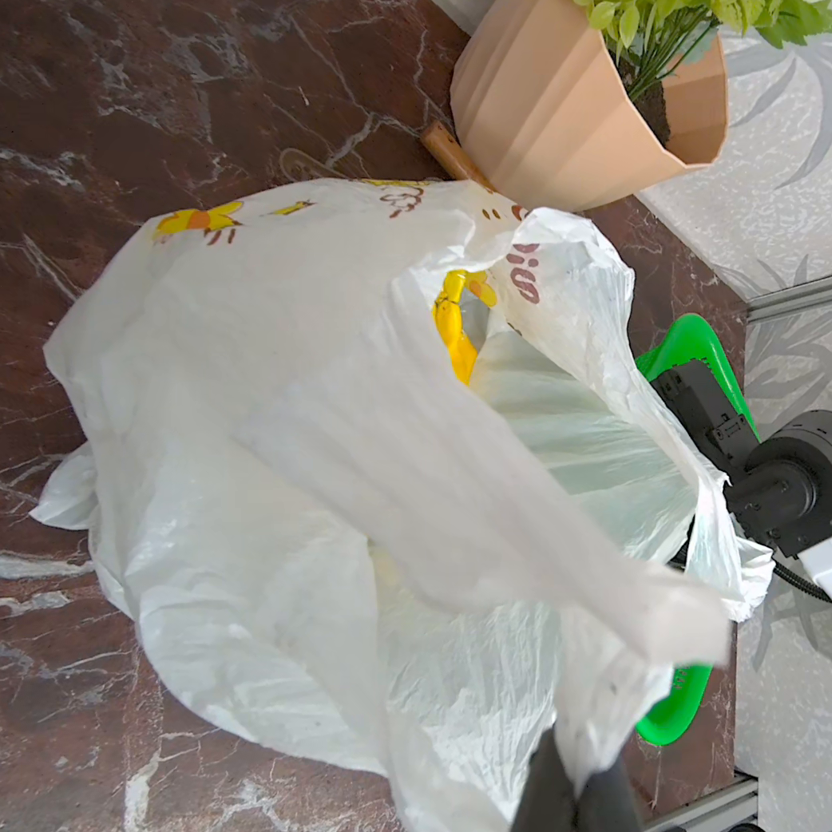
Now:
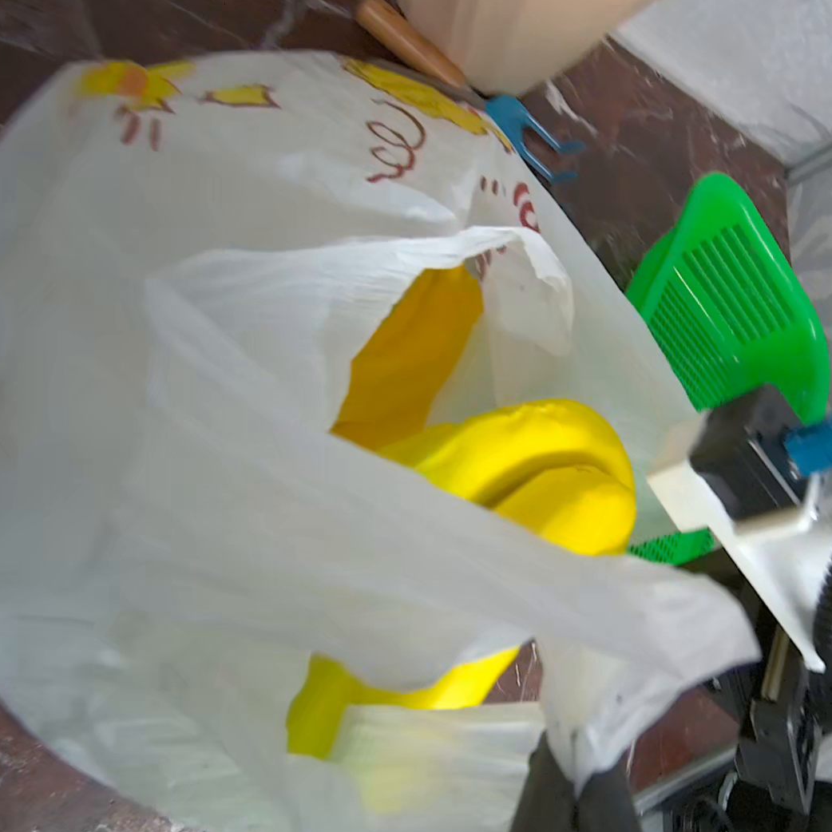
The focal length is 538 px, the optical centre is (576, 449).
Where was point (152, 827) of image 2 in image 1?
out of view
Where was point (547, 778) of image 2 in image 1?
on the gripper
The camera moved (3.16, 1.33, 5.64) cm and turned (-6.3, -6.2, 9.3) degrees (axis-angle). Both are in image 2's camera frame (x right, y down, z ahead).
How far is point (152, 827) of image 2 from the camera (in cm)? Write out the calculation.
Same point in image 1: out of view, so can't triangulate
Depth ≈ 27.2 cm
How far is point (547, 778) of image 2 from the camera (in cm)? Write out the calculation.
Same point in image 1: it moves with the camera, so can't triangulate
Depth ≈ 8.0 cm
